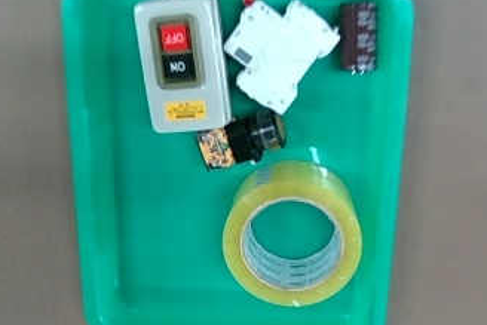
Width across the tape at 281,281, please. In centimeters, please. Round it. approximately 11 centimeters
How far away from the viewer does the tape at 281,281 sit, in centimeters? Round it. approximately 48 centimeters
